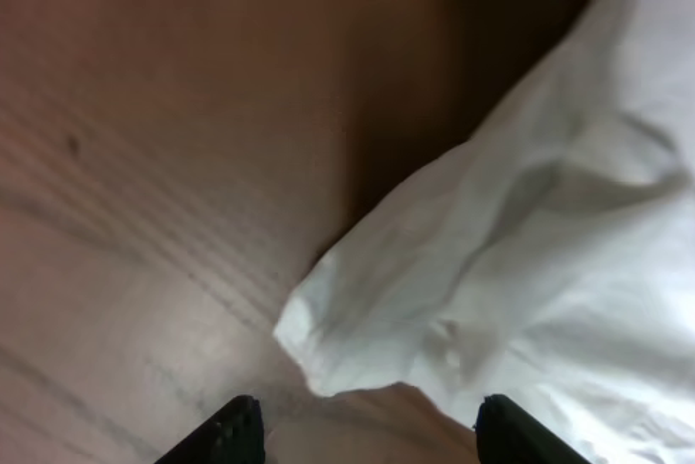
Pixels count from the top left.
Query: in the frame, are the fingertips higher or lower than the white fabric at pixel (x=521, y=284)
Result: lower
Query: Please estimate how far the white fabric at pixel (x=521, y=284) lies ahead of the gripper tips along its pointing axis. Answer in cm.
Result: 8.5
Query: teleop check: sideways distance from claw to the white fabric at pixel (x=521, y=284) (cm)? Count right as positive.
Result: +5.9
